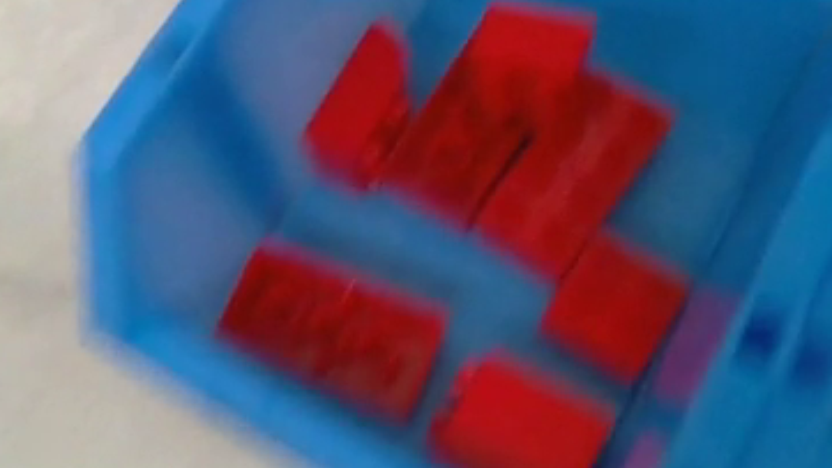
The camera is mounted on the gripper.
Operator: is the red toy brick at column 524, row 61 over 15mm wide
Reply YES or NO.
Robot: YES
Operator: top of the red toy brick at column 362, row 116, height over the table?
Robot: about 34mm
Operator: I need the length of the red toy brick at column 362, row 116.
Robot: about 47mm
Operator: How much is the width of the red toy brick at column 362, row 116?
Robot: about 26mm
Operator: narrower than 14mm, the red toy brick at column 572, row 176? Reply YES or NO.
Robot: NO
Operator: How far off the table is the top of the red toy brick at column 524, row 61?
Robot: about 59mm
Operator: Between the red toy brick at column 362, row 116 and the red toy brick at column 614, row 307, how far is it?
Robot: about 96mm
